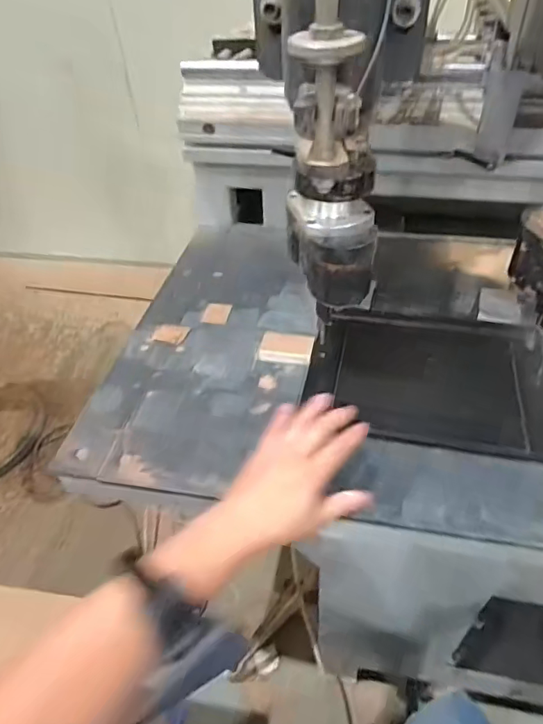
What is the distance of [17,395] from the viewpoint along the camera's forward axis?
5.497 feet

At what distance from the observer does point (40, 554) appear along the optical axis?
1344mm

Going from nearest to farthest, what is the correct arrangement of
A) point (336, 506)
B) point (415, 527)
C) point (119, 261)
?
1. point (336, 506)
2. point (415, 527)
3. point (119, 261)

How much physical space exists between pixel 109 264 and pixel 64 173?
386 millimetres

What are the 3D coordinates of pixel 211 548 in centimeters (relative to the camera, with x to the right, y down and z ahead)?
(-4.5, 14.1, 38.4)

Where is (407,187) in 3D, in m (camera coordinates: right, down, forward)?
(0.219, -0.282, 0.795)

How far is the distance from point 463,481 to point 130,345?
45.5cm

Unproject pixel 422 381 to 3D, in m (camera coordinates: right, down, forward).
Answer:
(0.188, 0.024, 0.619)

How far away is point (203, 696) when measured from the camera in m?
1.045

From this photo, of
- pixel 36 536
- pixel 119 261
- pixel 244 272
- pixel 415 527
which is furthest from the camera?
pixel 119 261

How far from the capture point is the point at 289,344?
66.1cm

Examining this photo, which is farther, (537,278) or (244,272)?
(244,272)

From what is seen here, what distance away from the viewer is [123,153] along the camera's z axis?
6.431ft

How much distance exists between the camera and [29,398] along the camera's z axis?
1.647 meters

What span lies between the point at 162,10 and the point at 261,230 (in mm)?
1264

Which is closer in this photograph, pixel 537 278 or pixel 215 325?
pixel 537 278

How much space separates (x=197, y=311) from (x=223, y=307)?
0.041m

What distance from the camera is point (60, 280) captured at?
2100 mm

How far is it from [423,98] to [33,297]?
1.752 metres

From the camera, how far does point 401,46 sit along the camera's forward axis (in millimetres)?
442

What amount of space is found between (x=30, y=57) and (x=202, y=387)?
154.3 cm

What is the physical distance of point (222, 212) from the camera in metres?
0.907

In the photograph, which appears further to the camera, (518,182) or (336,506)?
(518,182)
